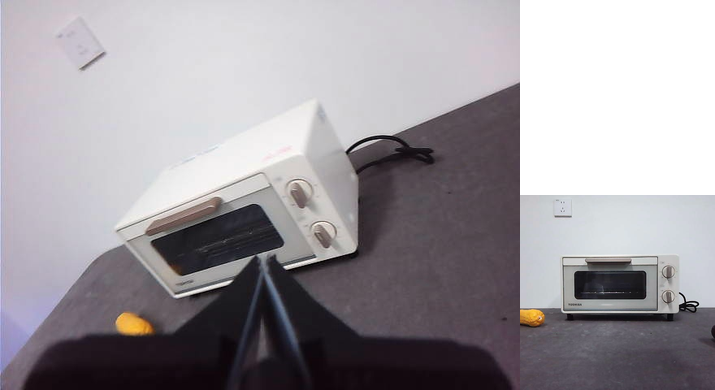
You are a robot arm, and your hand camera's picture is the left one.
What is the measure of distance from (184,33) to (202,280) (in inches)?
21.04

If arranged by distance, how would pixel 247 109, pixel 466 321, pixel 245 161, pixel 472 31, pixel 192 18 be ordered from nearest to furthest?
pixel 466 321, pixel 245 161, pixel 472 31, pixel 192 18, pixel 247 109

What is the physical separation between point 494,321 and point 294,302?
38.9cm

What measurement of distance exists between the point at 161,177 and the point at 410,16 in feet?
1.915

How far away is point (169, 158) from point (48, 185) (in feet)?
1.370

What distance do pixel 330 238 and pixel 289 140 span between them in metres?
0.155

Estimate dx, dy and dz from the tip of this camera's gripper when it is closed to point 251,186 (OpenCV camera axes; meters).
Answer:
(-0.021, -0.036, 0.378)

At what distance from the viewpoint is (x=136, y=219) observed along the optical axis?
0.595m

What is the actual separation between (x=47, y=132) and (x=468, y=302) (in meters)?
1.056

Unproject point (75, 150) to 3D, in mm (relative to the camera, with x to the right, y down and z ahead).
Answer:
(-527, -119, 1018)

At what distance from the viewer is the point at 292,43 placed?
0.782 metres

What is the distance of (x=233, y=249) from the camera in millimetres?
600

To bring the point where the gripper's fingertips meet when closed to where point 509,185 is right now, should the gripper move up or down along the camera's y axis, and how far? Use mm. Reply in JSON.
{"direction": "up", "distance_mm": 38}

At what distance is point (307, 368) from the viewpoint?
6.8 cm

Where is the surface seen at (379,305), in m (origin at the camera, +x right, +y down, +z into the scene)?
(0.147, 0.144, 0.476)

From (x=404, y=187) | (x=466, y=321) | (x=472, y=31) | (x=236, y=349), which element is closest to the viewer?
(x=236, y=349)

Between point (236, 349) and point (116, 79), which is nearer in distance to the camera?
point (236, 349)

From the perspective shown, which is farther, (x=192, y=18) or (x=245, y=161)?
(x=192, y=18)

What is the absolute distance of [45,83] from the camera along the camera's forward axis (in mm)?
927

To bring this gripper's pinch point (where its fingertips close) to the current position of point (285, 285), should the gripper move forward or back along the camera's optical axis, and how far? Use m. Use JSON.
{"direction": "back", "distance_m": 0.029}

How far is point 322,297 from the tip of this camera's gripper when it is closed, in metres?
0.433

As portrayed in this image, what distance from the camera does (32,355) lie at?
85.0cm

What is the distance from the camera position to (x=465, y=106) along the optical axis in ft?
2.584

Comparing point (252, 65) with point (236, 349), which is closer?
point (236, 349)

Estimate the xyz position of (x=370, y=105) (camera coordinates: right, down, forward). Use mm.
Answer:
(235, -199, 833)

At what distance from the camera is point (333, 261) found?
59.1 centimetres

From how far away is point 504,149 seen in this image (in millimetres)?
610
